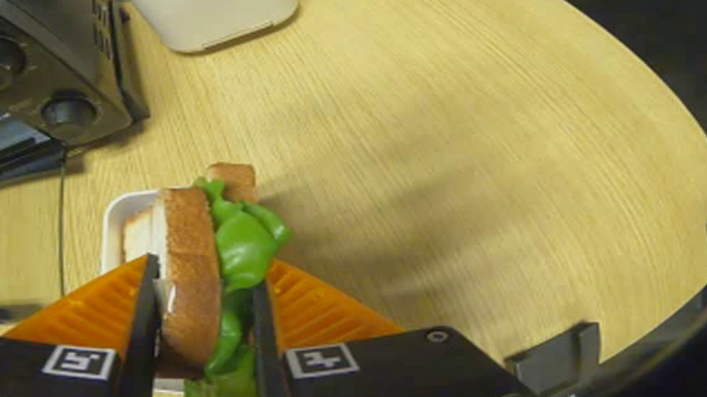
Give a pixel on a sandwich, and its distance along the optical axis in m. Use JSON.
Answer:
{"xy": [212, 274], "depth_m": 0.110}

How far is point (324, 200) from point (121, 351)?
17.9 centimetres

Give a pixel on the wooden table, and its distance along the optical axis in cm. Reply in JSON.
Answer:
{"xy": [458, 130], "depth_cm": 26.2}

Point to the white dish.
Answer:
(123, 233)

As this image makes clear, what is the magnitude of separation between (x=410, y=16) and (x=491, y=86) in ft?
0.321

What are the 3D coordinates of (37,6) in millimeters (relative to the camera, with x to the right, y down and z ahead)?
(-176, -124, 159)

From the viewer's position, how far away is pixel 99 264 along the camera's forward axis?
0.238 m

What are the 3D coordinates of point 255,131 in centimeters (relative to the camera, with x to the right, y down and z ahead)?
(-6.7, -5.3, 27.3)

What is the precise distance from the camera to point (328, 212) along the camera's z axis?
247 mm

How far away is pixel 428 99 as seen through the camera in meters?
0.273

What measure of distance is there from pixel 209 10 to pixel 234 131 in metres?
0.109

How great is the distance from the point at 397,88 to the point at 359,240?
0.401 ft

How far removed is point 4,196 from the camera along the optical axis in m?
0.262

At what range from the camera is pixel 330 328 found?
0.103 m

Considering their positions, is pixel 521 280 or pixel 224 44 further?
pixel 224 44

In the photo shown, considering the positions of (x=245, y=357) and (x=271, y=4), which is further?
(x=271, y=4)

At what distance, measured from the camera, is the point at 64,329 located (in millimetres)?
79

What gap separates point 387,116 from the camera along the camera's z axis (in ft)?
0.886

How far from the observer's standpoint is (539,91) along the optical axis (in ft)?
0.882

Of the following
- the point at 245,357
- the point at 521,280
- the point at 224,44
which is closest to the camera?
the point at 245,357
